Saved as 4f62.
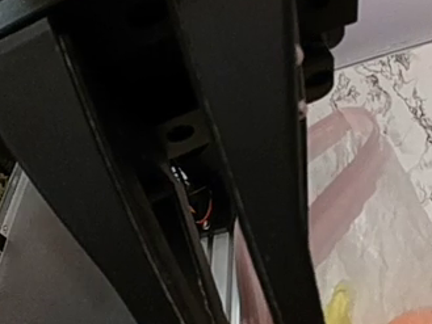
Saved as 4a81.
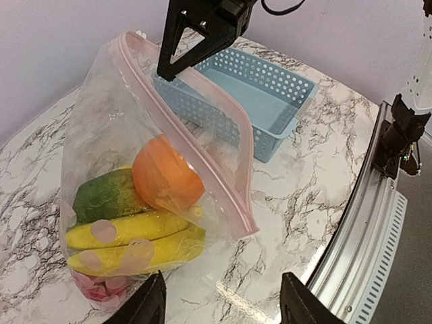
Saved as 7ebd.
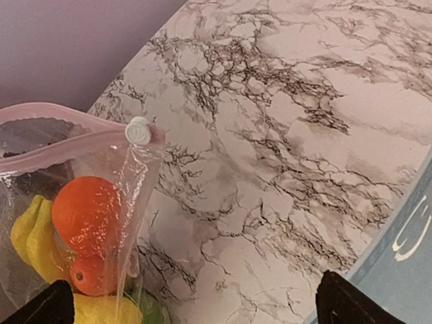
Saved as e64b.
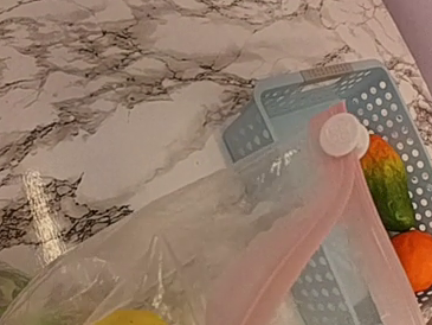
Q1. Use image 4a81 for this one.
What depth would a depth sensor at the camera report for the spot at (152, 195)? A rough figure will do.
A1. 21 cm, roughly.

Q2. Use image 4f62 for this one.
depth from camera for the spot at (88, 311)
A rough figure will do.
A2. Close to 58 cm.

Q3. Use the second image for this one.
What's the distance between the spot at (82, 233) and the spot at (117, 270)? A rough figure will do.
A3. approx 5 cm

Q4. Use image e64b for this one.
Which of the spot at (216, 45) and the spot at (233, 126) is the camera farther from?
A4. the spot at (216, 45)

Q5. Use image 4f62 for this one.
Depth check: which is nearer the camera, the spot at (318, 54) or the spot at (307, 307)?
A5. The spot at (307, 307), by the look of it.

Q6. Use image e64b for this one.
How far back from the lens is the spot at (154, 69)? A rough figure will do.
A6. The depth is 40 cm.

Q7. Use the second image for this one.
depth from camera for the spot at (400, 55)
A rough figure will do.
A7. Estimated at 45 cm.

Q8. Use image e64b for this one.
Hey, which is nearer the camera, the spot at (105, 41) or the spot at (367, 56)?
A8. The spot at (105, 41), by the look of it.

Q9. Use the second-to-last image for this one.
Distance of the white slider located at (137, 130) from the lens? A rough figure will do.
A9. Its depth is about 16 cm.

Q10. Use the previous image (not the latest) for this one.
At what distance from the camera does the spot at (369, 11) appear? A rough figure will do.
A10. Depth: 36 cm.

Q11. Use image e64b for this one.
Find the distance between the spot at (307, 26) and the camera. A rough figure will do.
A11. It's 53 cm away.

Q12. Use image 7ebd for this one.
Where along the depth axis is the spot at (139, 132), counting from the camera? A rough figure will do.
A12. 16 cm.

